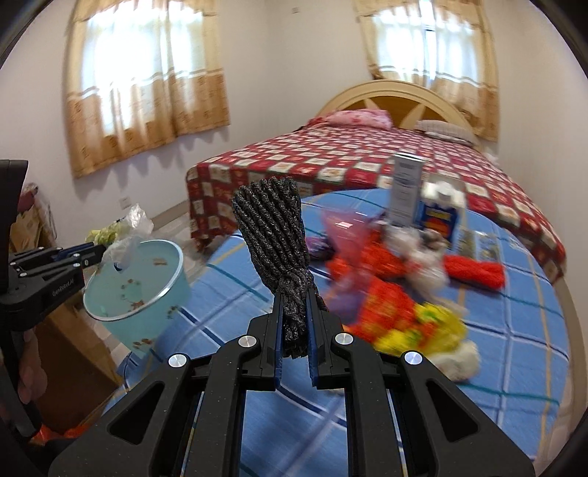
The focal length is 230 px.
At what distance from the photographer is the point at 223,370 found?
0.060m

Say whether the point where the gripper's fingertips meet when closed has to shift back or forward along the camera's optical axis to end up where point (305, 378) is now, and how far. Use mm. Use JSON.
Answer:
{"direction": "forward", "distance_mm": 43}

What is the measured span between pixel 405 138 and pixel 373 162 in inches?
40.75

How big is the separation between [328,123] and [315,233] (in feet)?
6.532

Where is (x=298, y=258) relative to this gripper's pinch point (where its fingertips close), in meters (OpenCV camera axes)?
(0.004, -0.026, 0.008)

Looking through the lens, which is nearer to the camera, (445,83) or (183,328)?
(183,328)

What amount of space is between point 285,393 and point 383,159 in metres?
0.829

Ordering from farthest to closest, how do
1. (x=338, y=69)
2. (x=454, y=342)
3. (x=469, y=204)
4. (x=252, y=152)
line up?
(x=338, y=69) → (x=252, y=152) → (x=469, y=204) → (x=454, y=342)

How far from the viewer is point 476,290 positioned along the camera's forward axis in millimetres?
227

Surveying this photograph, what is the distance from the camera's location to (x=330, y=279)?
0.282m

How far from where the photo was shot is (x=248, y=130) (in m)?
2.333

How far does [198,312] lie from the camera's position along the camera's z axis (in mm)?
234

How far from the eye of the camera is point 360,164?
2.381 feet

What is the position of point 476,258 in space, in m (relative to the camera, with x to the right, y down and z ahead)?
(0.302, 0.028, 0.277)

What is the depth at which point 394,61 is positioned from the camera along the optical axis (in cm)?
166.6

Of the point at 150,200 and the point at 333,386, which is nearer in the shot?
the point at 333,386

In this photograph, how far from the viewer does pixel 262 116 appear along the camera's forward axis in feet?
7.970

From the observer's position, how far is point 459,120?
158.3 cm

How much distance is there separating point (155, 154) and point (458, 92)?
2.958m

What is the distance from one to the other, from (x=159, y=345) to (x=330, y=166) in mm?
704

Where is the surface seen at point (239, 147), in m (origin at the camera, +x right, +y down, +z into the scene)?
(-0.565, -1.028, 2.315)

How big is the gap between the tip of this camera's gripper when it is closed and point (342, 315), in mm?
105

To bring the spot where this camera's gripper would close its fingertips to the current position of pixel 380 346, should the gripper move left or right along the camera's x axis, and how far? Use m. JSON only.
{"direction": "right", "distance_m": 0.074}

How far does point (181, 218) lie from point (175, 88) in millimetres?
1142

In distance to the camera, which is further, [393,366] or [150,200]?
[150,200]

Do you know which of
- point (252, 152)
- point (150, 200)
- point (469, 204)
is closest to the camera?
point (469, 204)

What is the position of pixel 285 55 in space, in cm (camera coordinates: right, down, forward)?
(-6.8, -237.3, 218.0)
